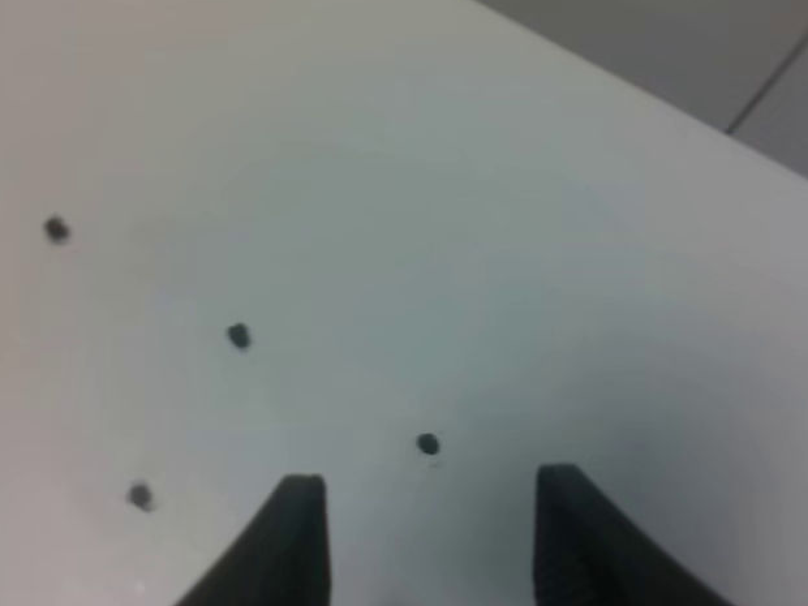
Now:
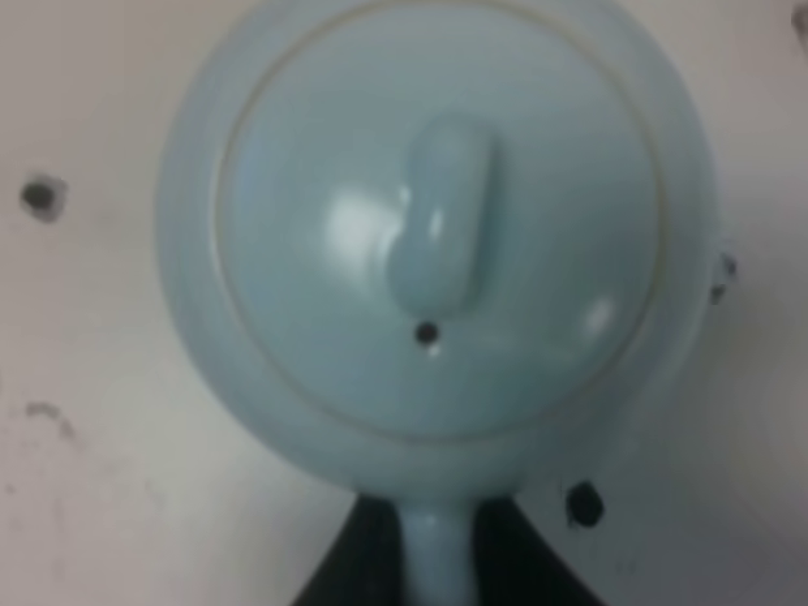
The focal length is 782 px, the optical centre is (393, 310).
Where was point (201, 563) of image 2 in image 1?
out of view
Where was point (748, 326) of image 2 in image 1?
out of view
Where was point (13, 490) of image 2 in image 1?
out of view
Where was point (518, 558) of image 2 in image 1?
on the gripper
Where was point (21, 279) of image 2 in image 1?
out of view
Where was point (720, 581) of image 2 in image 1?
out of view
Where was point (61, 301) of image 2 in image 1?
out of view
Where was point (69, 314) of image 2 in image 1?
out of view
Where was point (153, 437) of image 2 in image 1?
out of view
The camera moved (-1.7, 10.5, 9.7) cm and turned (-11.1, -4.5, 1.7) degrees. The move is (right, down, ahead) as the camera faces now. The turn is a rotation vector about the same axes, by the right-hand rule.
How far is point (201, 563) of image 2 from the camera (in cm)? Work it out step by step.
Same point in image 1: out of view, so can't triangulate
Estimated depth: about 20.1 cm
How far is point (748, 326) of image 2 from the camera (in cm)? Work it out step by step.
Same point in image 1: out of view, so can't triangulate
Estimated depth: about 20.3 cm
